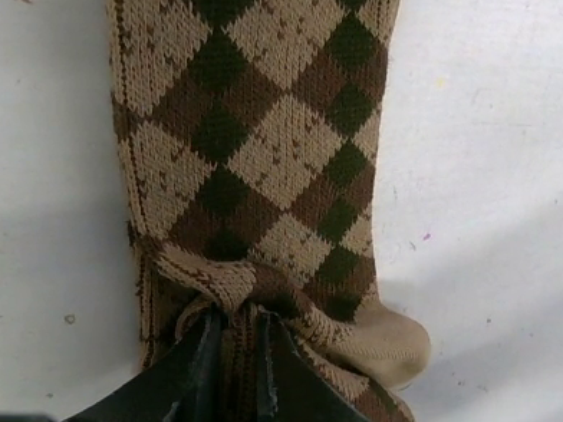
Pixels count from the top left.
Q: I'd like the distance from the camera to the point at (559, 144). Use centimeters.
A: About 22.4 centimeters.
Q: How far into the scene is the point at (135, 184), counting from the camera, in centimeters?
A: About 13.1 centimeters.
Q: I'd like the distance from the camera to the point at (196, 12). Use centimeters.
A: About 12.3 centimeters.
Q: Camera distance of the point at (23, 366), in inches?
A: About 5.4 inches.
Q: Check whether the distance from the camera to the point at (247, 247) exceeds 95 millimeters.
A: Yes.
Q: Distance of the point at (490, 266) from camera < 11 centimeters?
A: No.
